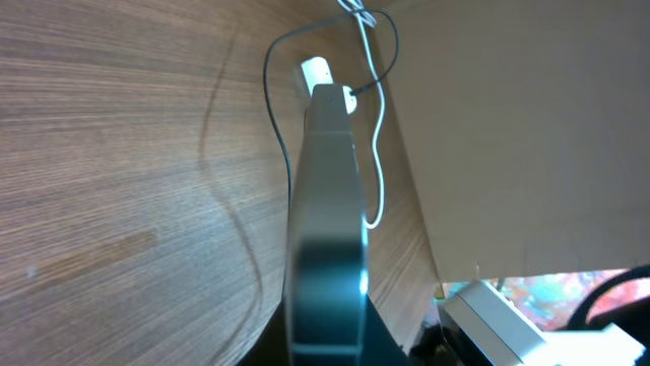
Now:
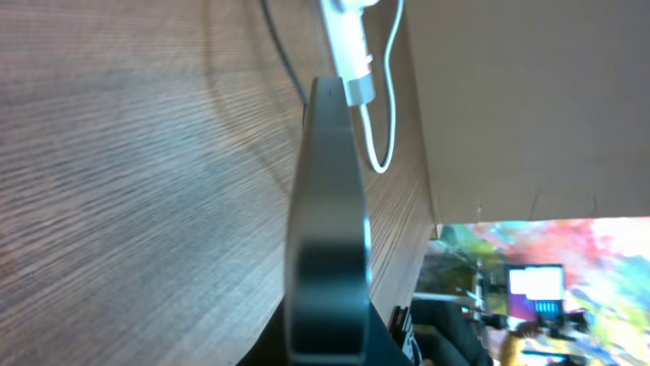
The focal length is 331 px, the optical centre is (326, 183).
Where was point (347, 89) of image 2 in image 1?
hidden
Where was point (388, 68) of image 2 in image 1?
[376, 151]
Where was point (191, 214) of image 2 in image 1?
[228, 235]
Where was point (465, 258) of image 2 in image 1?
hidden
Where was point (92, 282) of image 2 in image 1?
[180, 259]
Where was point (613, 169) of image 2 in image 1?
[586, 224]
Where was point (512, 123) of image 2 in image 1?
[491, 189]
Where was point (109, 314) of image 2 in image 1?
[186, 278]
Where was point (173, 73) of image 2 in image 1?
[222, 162]
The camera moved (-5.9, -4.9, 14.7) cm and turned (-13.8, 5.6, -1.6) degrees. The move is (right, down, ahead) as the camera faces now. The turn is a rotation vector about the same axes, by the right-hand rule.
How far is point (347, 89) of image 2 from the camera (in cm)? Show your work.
In image 1: hidden, so can't triangulate
Depth ≈ 37.7 cm
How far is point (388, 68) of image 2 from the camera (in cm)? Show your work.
In image 1: (376, 151)
Lens distortion: small
With the camera's turn undone = (376, 151) rotated by (13.8, -5.6, 1.6) degrees = (347, 69)
Disparity in x = 347 - 388 = -41 px
Pixels from centre = 347 - 326 = 21 px
Depth = (focal length * move right - pixels from centre * move ahead) / disparity = (331 * (-5.9) - 21 * 14.7) / (-41) = (-1952.9 - 308.7) / (-41) = -2261.6 / (-41) = 55.2 cm
